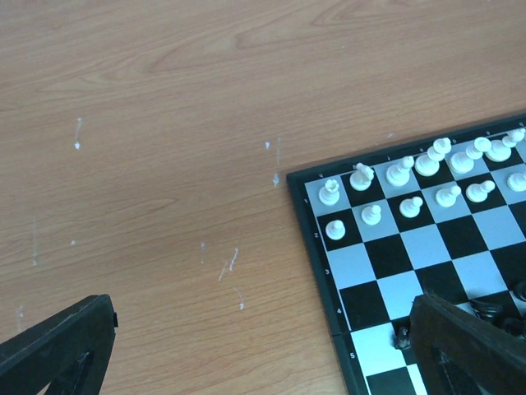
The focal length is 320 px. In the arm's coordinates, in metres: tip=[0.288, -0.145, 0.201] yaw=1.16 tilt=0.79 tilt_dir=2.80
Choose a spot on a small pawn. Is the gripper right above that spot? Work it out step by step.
Small pawn: pixel (477, 192)
Where the gripper would land: (278, 317)
Gap right in the picture ≈ 0.170 m
Gap up in the picture ≈ 0.097 m
Picture right, in the arm's axes = (cos(yaw), sin(yaw)) = (cos(1.16), sin(1.16)) = (0.399, 0.917)
Picture up, in the arm's axes = (-sin(yaw), cos(yaw)) = (-0.917, 0.399)
Move = gap right * picture right + gap up * picture up = 0.170 * (0.399, 0.917) + 0.097 * (-0.917, 0.399) = (-0.021, 0.195) m
Target = tip + move = (0.288, -0.145) + (-0.021, 0.195) = (0.267, 0.050) m
Distance to move = sqrt((-0.021)^2 + 0.195^2) = 0.196 m
Lined up (within 0.02 m)? 0.196 >= 0.02, so no
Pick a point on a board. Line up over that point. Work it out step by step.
Board: pixel (461, 253)
Where the gripper would land: (278, 317)
Gap right in the picture ≈ 0.150 m
Gap up in the picture ≈ 0.048 m
Picture right, in the arm's axes = (cos(yaw), sin(yaw)) = (cos(1.16), sin(1.16)) = (0.399, 0.917)
Picture up, in the arm's axes = (-sin(yaw), cos(yaw)) = (-0.917, 0.399)
Move = gap right * picture right + gap up * picture up = 0.150 * (0.399, 0.917) + 0.048 * (-0.917, 0.399) = (0.016, 0.157) m
Target = tip + move = (0.288, -0.145) + (0.016, 0.157) = (0.304, 0.012) m
Distance to move = sqrt(0.016^2 + 0.157^2) = 0.158 m
Lined up before moving (within 0.02 m)? 0.158 >= 0.02, so no
